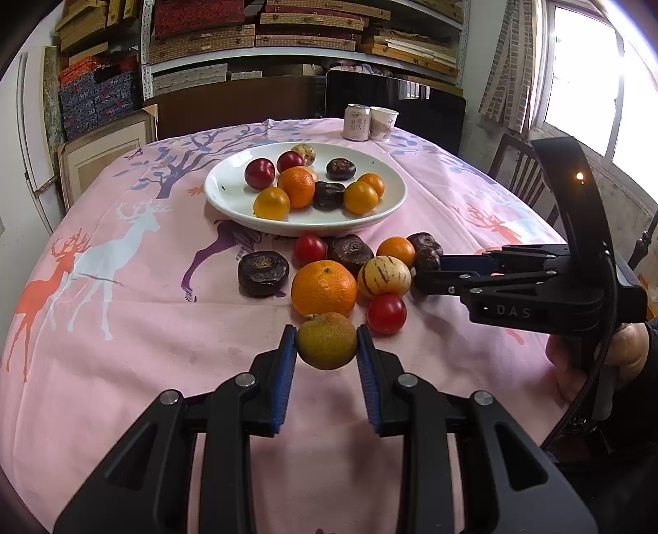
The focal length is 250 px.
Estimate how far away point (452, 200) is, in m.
0.35
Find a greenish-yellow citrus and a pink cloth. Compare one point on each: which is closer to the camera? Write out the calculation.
Greenish-yellow citrus: at (327, 340), depth ≈ 10.8 cm
Pink cloth: at (144, 329), depth ≈ 15.8 cm
Depths: 10.8 < 15.8
Answer: greenish-yellow citrus
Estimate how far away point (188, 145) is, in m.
0.50
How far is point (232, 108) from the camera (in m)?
1.01
